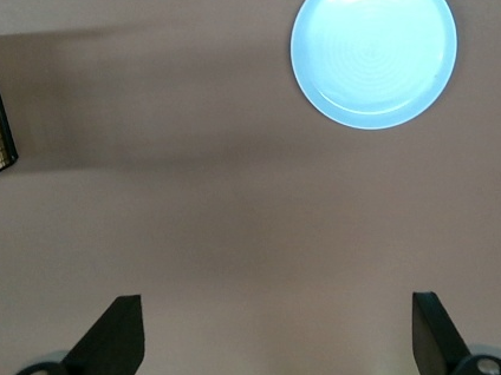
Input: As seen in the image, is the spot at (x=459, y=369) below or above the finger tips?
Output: Below.
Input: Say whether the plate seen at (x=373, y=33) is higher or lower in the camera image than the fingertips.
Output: Higher.
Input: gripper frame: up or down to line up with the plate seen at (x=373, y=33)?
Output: Up.
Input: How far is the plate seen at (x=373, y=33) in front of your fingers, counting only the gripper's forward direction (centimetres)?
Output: 37.7 cm.
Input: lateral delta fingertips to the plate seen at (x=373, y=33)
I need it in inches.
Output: 3.5 in to the right.
